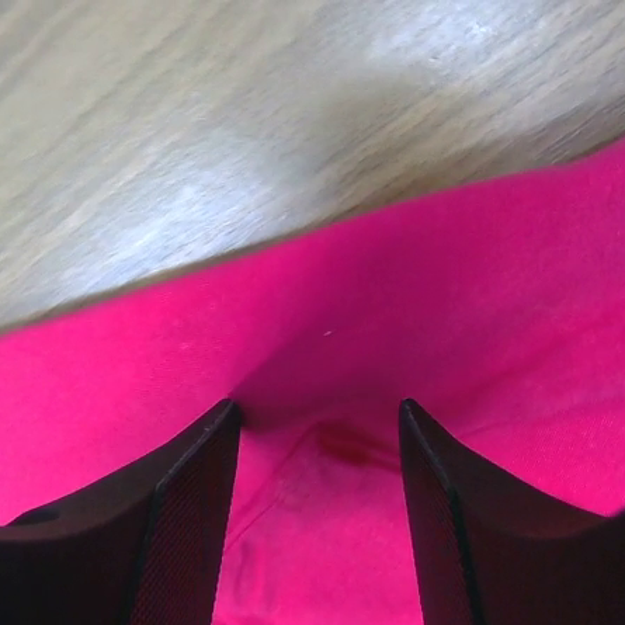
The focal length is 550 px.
**Report the depth value at the cloth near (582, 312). Use cm.**
14.4 cm

**how far left or right do the fingers have to go to be in line with the cloth
Use cm.**
right: 7.0 cm

